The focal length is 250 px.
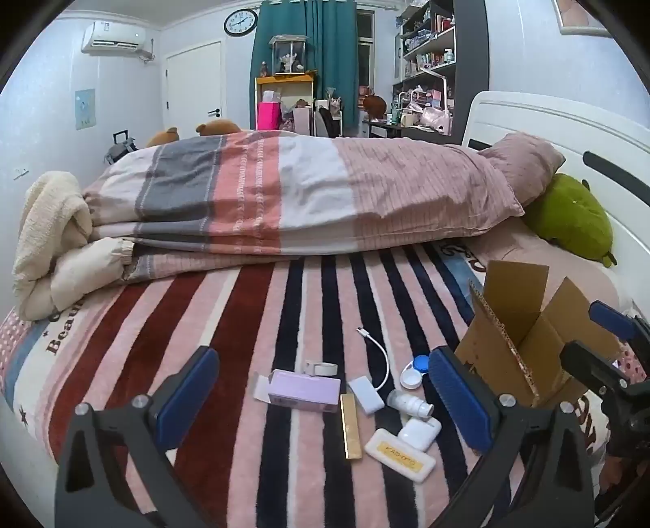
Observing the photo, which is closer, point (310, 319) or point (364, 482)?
point (364, 482)

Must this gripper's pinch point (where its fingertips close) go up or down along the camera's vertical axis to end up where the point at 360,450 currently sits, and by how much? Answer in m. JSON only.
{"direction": "down", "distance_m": 0.160}

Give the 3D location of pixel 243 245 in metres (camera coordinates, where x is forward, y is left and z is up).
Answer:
(0.506, 0.170, 0.061)

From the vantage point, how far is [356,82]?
211.4 centimetres

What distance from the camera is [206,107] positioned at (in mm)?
2278

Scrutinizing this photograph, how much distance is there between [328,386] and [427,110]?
1.773 meters

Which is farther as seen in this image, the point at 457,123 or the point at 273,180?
the point at 457,123

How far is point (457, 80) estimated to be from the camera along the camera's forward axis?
38.21 inches

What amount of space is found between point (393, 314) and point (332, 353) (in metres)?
0.137

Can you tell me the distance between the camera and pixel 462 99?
40.75 inches

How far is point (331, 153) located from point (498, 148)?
467mm

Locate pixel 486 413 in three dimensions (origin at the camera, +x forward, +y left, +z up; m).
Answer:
(0.058, -0.052, -0.044)

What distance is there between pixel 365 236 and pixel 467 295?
25.6 centimetres

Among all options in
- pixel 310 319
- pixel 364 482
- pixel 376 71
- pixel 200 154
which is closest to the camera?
pixel 364 482

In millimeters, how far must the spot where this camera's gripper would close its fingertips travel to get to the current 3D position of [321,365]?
189

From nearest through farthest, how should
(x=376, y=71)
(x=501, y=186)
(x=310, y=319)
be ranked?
1. (x=310, y=319)
2. (x=501, y=186)
3. (x=376, y=71)

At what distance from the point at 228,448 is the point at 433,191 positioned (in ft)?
1.960

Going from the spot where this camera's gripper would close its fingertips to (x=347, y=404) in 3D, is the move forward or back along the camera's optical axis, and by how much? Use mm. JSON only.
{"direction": "forward", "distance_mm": 142}

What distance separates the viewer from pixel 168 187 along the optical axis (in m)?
0.482

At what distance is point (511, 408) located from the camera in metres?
0.056

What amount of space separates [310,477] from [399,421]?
0.424 ft

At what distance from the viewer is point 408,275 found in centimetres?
52.1

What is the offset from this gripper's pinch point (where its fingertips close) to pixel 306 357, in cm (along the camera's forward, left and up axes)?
(21.5, 2.5, -8.4)

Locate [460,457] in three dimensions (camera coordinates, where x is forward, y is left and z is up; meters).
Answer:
(0.208, -0.166, -0.222)

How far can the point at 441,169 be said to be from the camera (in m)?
0.514

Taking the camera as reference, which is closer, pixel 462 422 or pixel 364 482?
pixel 462 422

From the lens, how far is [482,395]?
6.7 centimetres
